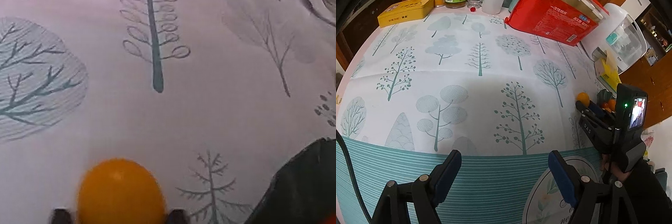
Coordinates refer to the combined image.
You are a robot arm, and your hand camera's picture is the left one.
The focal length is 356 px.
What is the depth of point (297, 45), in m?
0.251
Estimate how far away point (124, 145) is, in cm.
15.8
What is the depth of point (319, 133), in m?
0.194
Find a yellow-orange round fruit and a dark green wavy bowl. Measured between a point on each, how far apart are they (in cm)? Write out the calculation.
Yellow-orange round fruit: at (121, 209), depth ≈ 11.1 cm
Dark green wavy bowl: at (267, 209), depth ≈ 12.0 cm
Gap in the image plane ≈ 5.4 cm
Depth gap = 12.0 − 11.1 = 0.9 cm
Total distance = √(gap in the image plane² + depth gap²) = √(5.4² + 0.9²) = 5.5 cm
